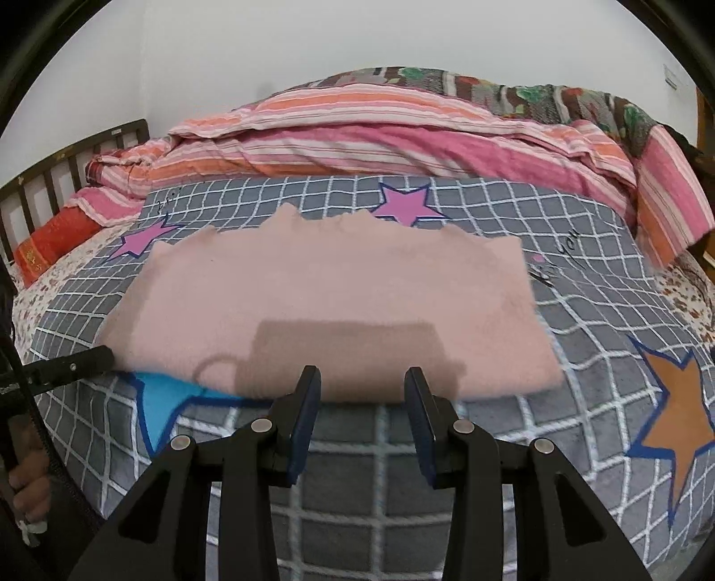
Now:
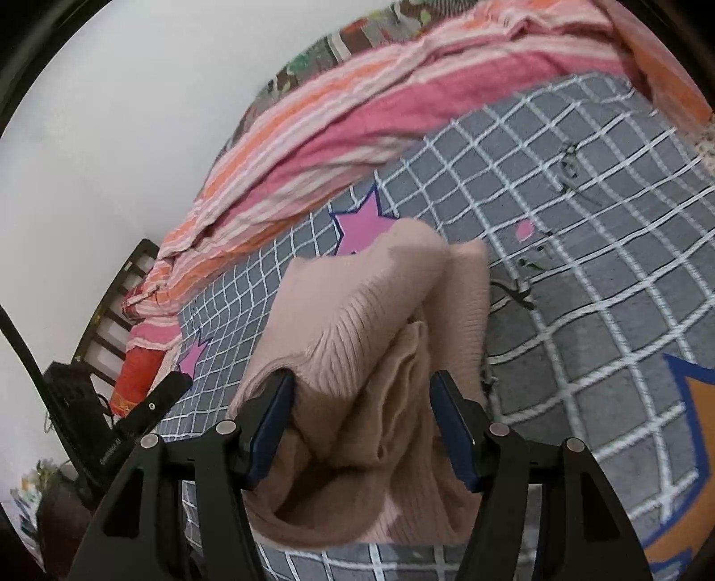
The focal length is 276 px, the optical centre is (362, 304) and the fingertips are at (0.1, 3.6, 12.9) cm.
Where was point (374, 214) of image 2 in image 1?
[419, 202]
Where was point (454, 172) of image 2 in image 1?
[492, 209]
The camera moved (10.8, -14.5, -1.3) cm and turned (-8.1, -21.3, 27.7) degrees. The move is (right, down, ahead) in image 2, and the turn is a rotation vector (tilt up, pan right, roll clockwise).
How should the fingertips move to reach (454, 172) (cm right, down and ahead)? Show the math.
Same point in image 1: (492, 209)
Lens distortion: too large to triangulate
Depth: about 27.3 cm
Right of the camera: about 10.3 cm
Down from the camera: about -14.9 cm
From the fingertips = (right, down, depth) - fingertips = (10.3, -14.9, 27.3) - (0.1, 3.6, 12.9) = (10.2, -18.5, 14.4) cm
Is that point where the fingertips would close? no
